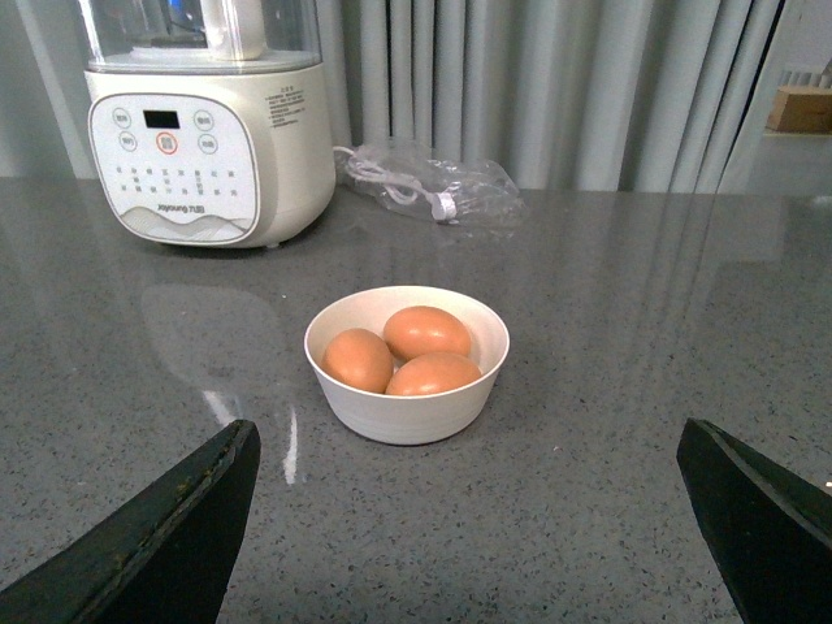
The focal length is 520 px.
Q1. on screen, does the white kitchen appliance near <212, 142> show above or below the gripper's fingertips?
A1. above

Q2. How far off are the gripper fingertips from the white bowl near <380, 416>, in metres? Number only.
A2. 0.17

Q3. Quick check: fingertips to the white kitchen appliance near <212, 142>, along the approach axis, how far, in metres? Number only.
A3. 0.37

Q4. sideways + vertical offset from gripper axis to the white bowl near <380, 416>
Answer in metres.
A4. left by 0.03, down by 0.11

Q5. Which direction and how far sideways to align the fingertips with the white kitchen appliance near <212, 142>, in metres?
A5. left by 0.18

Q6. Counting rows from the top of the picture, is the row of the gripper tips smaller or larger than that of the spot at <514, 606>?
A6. smaller

